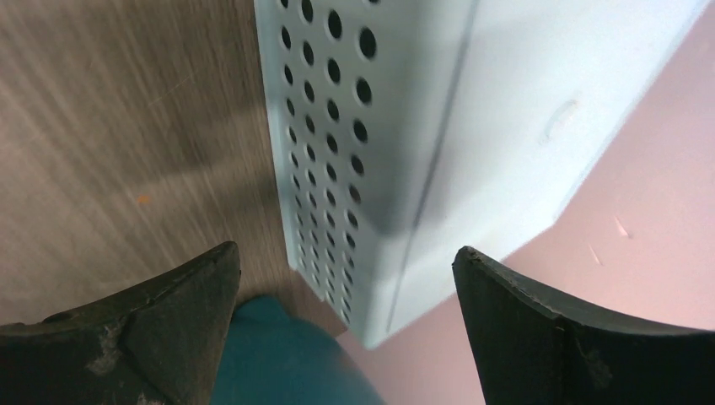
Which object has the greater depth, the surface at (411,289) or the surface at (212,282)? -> The surface at (411,289), it's more distant.
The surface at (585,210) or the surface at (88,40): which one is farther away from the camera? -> The farther one is the surface at (585,210).
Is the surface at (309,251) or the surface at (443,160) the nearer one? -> I'd say the surface at (443,160).
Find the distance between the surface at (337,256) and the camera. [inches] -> That's 7.3 inches.
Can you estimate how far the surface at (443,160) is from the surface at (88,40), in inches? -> Approximately 4.9 inches.
